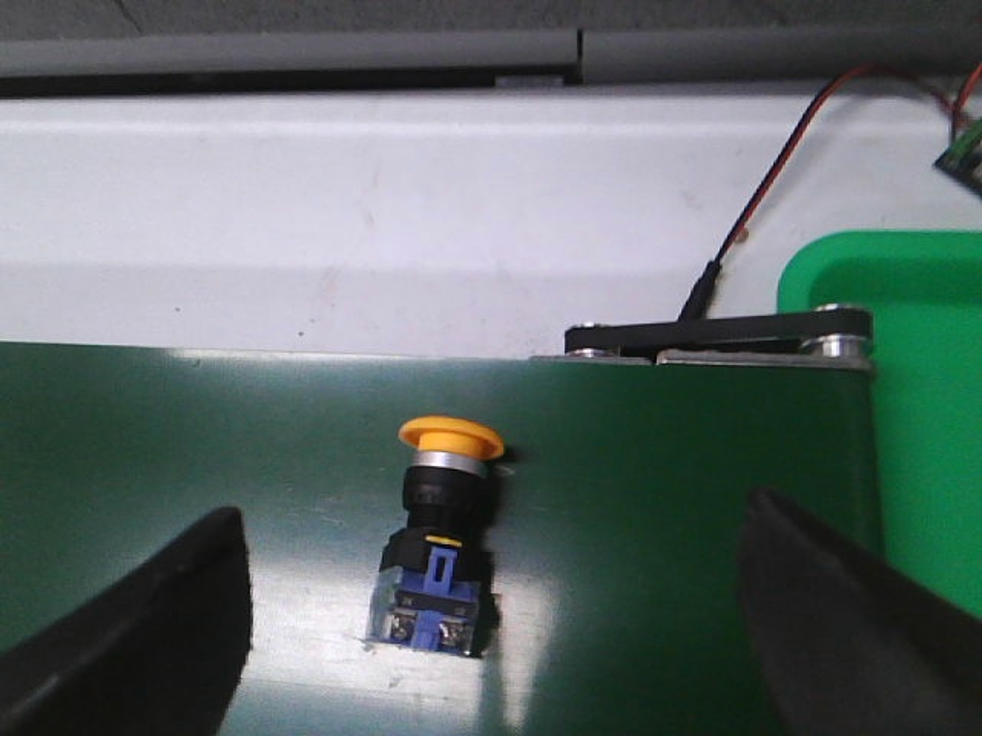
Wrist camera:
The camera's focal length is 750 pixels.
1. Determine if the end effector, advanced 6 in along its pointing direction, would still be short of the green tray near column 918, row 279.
Yes.
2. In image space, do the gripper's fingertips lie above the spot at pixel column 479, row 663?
Yes.
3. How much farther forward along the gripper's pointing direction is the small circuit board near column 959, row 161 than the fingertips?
0.282 m.
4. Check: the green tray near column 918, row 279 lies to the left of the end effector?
No.
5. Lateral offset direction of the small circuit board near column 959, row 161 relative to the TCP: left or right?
Right.
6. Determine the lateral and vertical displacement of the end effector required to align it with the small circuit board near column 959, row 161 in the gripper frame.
0.225 m right, 0.027 m up.
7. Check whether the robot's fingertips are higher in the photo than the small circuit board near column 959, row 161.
No.
